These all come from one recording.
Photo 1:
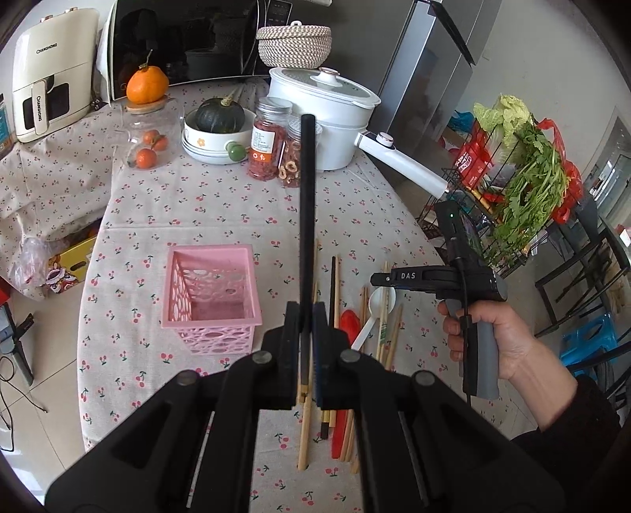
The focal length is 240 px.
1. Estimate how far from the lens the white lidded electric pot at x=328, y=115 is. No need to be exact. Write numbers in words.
Thirty-eight centimetres
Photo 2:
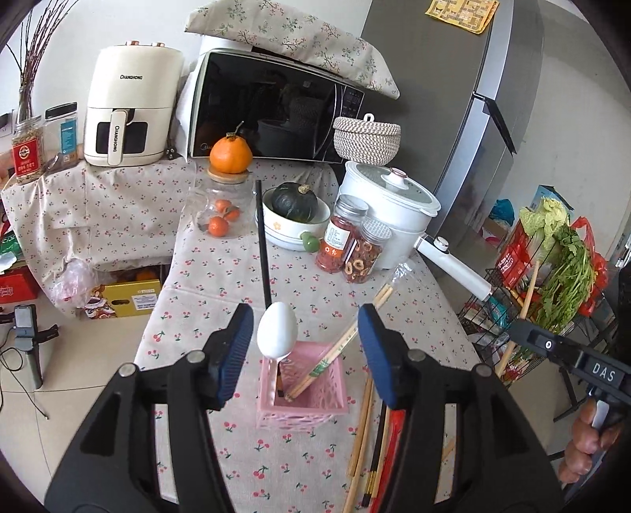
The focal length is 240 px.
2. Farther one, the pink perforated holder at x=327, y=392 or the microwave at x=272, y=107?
The microwave
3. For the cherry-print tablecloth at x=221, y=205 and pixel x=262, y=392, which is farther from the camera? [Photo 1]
The cherry-print tablecloth at x=221, y=205
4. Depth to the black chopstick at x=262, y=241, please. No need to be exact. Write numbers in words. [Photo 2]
Seventeen centimetres
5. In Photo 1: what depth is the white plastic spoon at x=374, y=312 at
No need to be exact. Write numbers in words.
Thirty-one centimetres
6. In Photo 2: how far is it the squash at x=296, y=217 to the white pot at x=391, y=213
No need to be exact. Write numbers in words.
Eighteen centimetres
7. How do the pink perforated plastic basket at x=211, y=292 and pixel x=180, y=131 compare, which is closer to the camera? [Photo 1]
The pink perforated plastic basket at x=211, y=292
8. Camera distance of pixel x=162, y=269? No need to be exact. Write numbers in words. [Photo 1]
Twenty-seven centimetres
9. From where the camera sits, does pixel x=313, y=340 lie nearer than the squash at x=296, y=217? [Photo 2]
Yes
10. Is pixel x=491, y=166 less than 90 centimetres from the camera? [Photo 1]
Yes
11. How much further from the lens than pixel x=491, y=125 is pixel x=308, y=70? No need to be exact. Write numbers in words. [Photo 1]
Twelve centimetres
